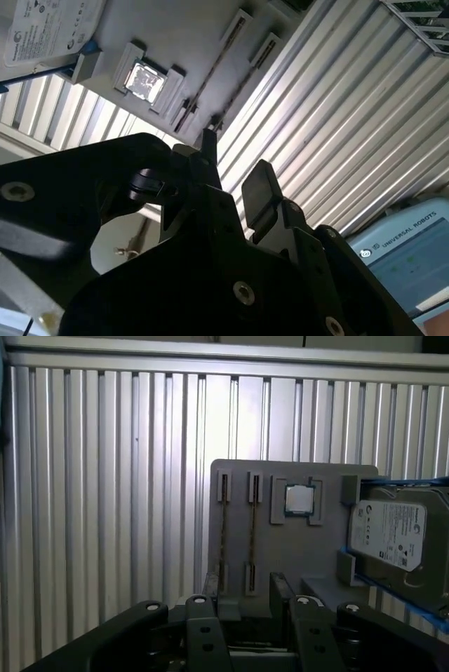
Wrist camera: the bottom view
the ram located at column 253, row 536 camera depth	0.332 m
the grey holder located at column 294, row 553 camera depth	0.339 m
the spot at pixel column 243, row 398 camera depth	0.330 m
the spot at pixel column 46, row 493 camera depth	0.332 m
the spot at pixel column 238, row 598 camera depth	0.340 m
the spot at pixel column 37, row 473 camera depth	0.330 m
